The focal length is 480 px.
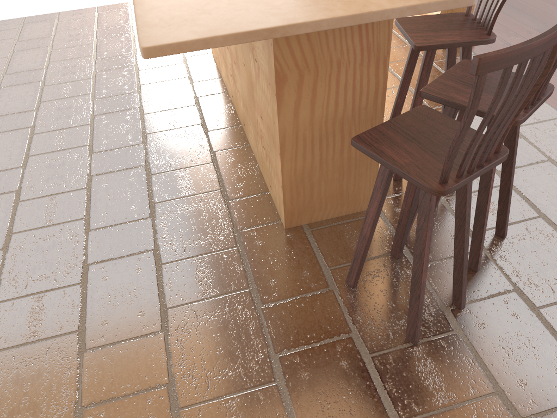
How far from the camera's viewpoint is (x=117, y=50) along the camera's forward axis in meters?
4.71

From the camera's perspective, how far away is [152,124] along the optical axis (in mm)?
3614

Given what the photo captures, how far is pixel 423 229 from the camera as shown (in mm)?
1777

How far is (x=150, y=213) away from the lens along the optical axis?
2.85 m

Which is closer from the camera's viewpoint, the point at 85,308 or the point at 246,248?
the point at 85,308

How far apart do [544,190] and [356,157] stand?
3.92ft

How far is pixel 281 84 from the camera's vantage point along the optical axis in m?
2.12

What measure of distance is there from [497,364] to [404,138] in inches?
40.7

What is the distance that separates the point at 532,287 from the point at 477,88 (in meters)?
1.41

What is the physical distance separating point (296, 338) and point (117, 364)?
0.79 meters

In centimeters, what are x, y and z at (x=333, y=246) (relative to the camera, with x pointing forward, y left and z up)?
(256, -29, -20)

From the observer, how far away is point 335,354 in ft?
6.82

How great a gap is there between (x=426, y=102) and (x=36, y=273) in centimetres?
286

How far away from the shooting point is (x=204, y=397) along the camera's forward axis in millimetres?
1967

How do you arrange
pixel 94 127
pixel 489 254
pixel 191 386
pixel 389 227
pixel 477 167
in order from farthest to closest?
pixel 94 127
pixel 389 227
pixel 489 254
pixel 191 386
pixel 477 167

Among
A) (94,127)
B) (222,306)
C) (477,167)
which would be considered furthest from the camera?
(94,127)

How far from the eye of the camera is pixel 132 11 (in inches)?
218

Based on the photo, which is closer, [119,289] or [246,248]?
[119,289]

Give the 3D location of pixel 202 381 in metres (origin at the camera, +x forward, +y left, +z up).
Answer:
(2.02, 0.32, -0.72)

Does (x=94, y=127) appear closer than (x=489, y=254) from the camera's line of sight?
No

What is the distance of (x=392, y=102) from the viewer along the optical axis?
3.66 meters

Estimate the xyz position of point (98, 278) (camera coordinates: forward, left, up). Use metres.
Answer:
(2.48, 0.93, -0.36)

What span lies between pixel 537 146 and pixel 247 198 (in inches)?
75.4
